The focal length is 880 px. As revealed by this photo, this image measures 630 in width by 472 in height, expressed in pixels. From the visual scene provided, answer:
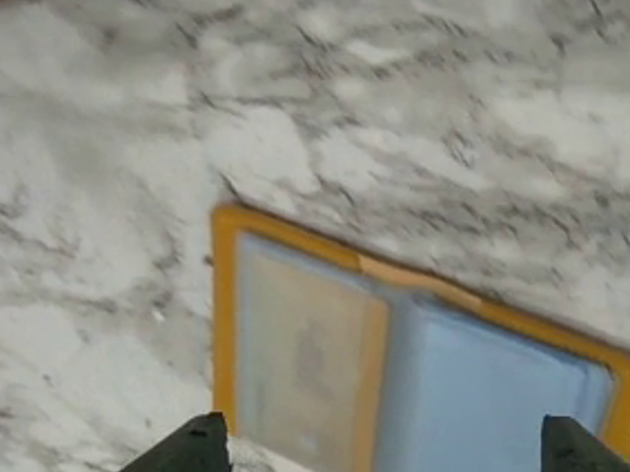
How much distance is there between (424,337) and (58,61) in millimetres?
165

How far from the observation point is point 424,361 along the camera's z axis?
0.28 metres

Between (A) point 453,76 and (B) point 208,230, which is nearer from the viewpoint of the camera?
(A) point 453,76

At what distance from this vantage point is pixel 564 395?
25.2 centimetres

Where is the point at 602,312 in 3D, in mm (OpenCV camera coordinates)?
(84, 22, 246)

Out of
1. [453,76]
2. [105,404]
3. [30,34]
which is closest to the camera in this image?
[453,76]

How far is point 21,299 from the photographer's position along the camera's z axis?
1.340 feet

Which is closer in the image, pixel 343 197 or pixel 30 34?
pixel 343 197

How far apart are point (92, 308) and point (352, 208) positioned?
151 millimetres

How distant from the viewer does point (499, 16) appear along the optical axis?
0.754ft

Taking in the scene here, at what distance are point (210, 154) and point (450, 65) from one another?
9.9cm

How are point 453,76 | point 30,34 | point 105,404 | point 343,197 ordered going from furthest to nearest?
point 105,404
point 30,34
point 343,197
point 453,76

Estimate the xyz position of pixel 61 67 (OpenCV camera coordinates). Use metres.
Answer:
(-0.090, -0.059, 0.330)

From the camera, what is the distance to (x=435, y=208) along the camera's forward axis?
0.868ft

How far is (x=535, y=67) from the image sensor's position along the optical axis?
0.23 metres

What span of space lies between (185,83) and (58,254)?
117 millimetres

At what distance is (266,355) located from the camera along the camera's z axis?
32.0 cm

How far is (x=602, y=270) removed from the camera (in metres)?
0.24

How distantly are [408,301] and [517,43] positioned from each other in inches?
3.43

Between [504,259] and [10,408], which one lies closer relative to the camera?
[504,259]

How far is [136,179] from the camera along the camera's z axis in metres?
0.33

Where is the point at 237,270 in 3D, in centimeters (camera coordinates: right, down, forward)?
(-2.6, 1.2, 30.9)

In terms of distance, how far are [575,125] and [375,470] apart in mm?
150
